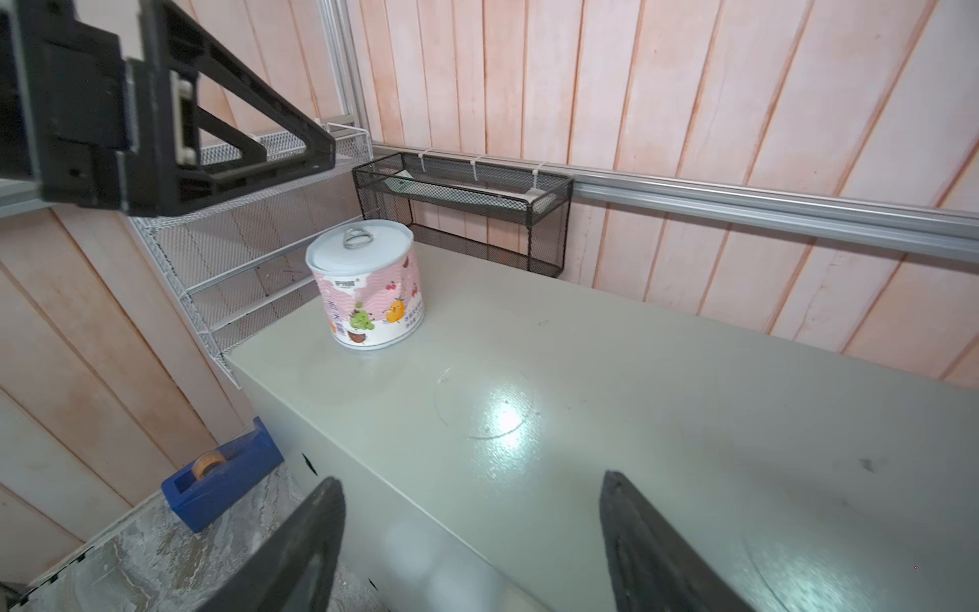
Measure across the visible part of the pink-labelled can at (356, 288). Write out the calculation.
Actual size ≈ 6.7 cm
Edges: (321, 299), (418, 270)
Size in the image = √((418 - 321)² + (299 - 270)²) = 101 px
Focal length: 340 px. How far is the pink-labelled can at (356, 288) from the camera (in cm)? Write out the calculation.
Distance from the camera = focal length × actual size / size in the image = 340 × 6.7 / 101 = 22.6 cm
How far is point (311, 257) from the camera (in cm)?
23.4
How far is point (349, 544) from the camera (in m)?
0.34
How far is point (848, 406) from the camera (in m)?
0.18
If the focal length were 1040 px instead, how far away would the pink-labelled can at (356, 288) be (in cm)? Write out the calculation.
Distance from the camera = focal length × actual size / size in the image = 1040 × 6.7 / 101 = 69.0 cm
